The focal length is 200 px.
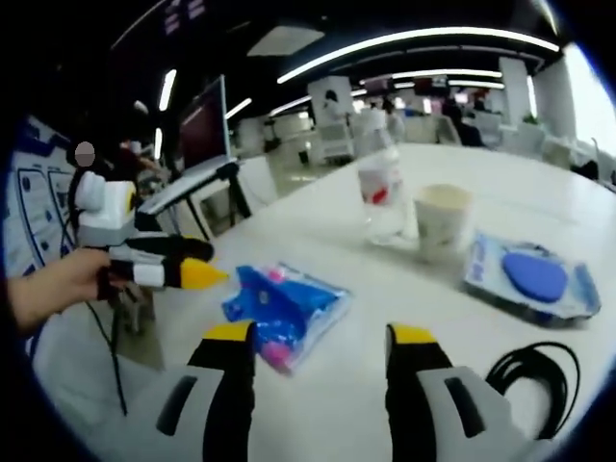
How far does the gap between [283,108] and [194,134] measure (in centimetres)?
536.8

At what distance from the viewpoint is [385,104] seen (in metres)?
2.34

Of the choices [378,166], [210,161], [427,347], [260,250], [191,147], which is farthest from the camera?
[191,147]

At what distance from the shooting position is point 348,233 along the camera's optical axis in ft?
1.06

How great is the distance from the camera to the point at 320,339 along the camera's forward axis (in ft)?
0.58

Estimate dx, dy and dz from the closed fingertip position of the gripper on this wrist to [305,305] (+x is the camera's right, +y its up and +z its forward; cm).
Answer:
(-2.3, -1.1, 5.6)

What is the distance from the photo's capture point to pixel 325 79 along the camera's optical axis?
411.2cm

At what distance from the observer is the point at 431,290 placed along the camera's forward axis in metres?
0.19

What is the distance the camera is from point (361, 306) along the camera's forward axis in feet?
0.65

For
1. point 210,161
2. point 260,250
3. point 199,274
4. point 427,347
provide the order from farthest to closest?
1. point 210,161
2. point 260,250
3. point 199,274
4. point 427,347

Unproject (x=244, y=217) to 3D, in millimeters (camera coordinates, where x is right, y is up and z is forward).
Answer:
(-262, 64, 704)

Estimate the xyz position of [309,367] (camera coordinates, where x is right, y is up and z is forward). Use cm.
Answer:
(-0.7, -11.6, 15.3)

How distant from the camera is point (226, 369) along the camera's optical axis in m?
0.06

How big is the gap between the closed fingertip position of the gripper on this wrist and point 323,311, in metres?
0.04

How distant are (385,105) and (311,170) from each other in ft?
6.61

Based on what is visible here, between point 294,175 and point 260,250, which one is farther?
point 294,175

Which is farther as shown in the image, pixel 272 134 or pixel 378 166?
pixel 272 134

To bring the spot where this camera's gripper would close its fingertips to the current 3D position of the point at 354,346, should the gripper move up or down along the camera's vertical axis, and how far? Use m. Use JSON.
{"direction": "down", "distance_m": 0.045}

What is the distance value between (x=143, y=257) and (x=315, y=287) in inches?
7.45

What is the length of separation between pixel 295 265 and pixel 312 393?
18.0cm

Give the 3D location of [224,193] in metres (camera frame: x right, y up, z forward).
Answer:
(-0.990, 0.437, 1.992)

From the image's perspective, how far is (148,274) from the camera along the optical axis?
0.14 metres

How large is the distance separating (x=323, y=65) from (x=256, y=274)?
18.933ft

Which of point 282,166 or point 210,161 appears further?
point 282,166

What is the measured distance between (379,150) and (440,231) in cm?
11.2

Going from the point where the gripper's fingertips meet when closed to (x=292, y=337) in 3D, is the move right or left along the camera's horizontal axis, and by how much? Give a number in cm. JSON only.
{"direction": "left", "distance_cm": 3.5}

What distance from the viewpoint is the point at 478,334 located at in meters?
0.12
